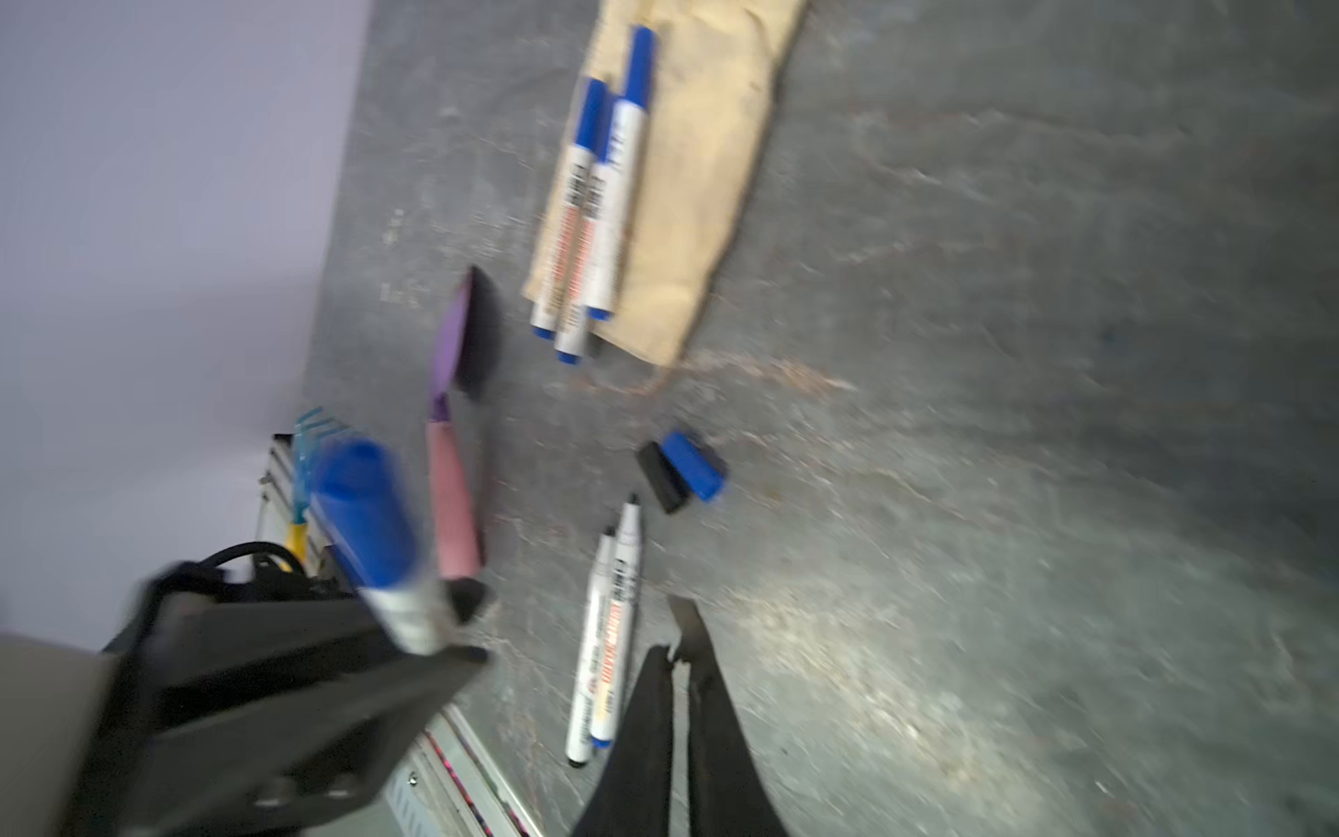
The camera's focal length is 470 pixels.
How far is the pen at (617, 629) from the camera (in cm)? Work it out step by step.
True span ≈ 12.4 cm
Edge pixels: (602, 748), (635, 495)
Apparent span = √((635 - 602)² + (748 - 495)²) = 255 px
Depth = focal length · true span / apparent span = 470 · 12.4 / 255 = 22.9 cm
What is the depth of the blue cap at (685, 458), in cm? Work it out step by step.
True span ≈ 3.6 cm
Edge pixels: (666, 437), (716, 493)
Apparent span = √((716 - 666)² + (493 - 437)²) = 75 px
Depth = focal length · true span / apparent span = 470 · 3.6 / 75 = 22.6 cm
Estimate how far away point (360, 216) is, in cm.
47.9
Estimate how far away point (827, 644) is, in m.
0.192
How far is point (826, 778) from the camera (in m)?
0.190
